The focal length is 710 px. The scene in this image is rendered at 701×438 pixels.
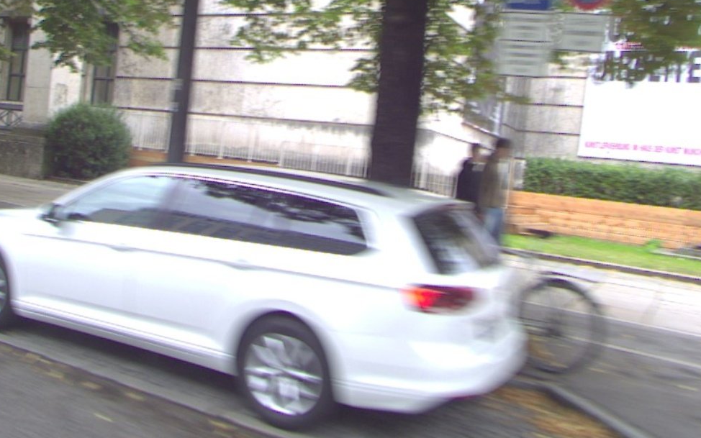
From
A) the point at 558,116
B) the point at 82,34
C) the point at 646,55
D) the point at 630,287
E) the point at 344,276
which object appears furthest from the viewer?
the point at 558,116

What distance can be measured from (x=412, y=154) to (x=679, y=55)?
3571 mm

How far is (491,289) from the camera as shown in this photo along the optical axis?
4.28 m

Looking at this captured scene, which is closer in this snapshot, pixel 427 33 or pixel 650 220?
pixel 427 33

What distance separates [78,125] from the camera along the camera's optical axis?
64.8 feet

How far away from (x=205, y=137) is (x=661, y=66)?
17265 millimetres

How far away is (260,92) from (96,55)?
363 inches

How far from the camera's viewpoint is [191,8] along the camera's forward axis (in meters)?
8.03

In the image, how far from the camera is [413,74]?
6.67 metres

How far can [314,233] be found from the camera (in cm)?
417

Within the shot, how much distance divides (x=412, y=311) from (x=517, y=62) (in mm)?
2843

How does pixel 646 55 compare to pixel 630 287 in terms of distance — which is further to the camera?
pixel 630 287

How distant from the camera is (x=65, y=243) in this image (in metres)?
5.00

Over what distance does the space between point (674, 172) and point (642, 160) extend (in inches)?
204

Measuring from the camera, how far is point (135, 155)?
22.3 meters

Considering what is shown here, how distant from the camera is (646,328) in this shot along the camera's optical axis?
26.8 ft

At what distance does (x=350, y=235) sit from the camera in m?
4.16

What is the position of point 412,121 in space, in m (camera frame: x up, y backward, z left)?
(0.89, -6.73, -0.57)

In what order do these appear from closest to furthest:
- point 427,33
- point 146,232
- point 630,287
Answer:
point 146,232 → point 427,33 → point 630,287

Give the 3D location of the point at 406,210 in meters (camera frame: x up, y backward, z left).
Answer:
(0.05, -4.23, -0.32)

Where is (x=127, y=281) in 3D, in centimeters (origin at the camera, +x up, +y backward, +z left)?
(-41, -469, 151)

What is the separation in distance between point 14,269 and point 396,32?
12.7 feet

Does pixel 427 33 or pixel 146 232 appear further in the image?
pixel 427 33
